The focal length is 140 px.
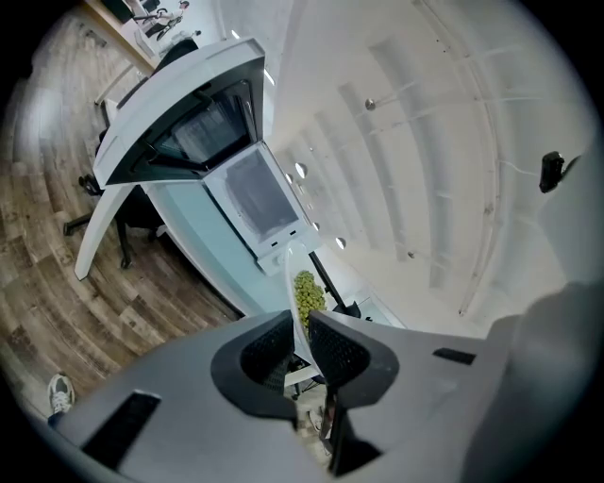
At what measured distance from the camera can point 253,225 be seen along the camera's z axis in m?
0.503

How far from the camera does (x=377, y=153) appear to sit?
9.338 feet

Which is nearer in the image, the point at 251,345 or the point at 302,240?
the point at 251,345

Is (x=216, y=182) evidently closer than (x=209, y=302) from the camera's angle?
Yes

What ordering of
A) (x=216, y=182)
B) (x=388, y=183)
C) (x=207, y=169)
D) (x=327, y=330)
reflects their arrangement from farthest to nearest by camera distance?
(x=388, y=183), (x=216, y=182), (x=207, y=169), (x=327, y=330)

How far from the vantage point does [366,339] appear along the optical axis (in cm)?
6.2

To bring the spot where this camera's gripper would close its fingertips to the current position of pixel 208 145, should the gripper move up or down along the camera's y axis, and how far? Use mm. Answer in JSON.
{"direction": "up", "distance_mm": 272}

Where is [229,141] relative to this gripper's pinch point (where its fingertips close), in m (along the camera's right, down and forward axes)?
(-0.193, -0.311, 0.194)

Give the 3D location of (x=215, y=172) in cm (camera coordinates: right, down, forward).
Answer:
(-27.6, -22.3, 39.6)

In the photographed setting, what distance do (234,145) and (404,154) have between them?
11.082 feet

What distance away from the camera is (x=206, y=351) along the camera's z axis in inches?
1.92

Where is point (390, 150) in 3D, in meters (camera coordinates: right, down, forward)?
(1.956, -1.988, 2.515)

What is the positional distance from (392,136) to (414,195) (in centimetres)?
140.0

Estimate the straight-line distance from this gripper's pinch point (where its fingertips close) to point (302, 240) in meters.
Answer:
0.398

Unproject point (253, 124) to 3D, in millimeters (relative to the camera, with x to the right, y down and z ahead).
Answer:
(-104, -254, 252)

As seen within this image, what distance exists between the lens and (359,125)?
273.0 centimetres

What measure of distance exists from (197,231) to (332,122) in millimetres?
4588

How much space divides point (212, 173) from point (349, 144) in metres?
4.187

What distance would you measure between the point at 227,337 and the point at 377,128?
379.6cm

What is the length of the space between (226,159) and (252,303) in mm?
435

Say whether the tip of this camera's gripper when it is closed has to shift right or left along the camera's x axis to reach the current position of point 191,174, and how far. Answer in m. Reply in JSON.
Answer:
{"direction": "left", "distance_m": 0.298}

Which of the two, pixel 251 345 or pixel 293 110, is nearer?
pixel 251 345

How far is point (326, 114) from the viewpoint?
126.60 inches

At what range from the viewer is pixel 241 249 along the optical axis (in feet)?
1.531

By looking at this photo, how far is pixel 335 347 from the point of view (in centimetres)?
7.5

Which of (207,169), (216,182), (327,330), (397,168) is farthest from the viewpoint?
(397,168)

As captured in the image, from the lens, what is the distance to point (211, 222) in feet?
1.211
